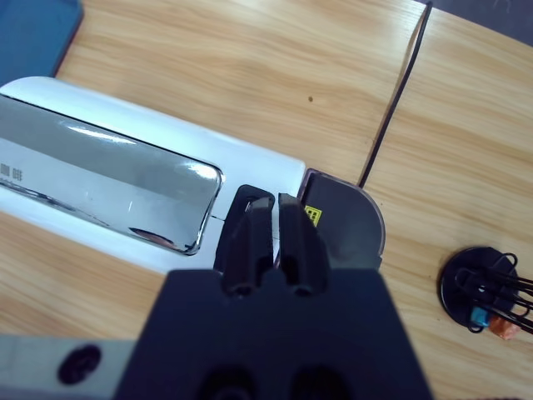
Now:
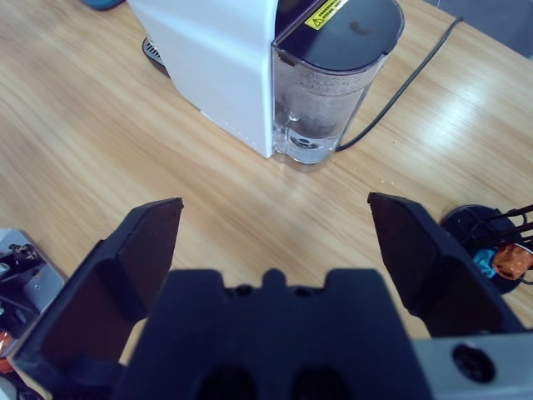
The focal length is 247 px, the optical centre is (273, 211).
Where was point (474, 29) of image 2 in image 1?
[447, 15]
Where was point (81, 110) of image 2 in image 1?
[71, 267]
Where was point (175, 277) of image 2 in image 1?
on the gripper
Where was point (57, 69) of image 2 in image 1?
[19, 227]
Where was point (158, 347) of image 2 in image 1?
on the gripper
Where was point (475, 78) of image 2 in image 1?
[456, 91]
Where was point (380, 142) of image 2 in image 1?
hidden
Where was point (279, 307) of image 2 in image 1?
on the gripper
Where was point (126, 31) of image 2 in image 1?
hidden
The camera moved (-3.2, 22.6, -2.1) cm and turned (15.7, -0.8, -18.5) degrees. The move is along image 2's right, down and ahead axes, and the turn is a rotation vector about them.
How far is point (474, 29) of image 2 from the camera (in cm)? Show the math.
Match in image 1: (447, 15)
Lens distortion: too large to triangulate
Depth by eye ≈ 40.8 cm
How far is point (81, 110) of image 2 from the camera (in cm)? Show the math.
Match in image 1: (71, 267)
Lens distortion: small
Corrected for the turn = (71, 267) rotated by (-15.7, 0.8, 18.5) degrees = (45, 268)
Shift in y = 268 - 110 = 158 px
Pixels from centre = 268 - 211 = 57 px
Depth = (focal length * move down - pixels from centre * move ahead) / shift = (247 * 22.6 - 57 * (-2.1)) / 158 = (5582.2 - (-119.7)) / 158 = 5701.9 / 158 = 36.1 cm
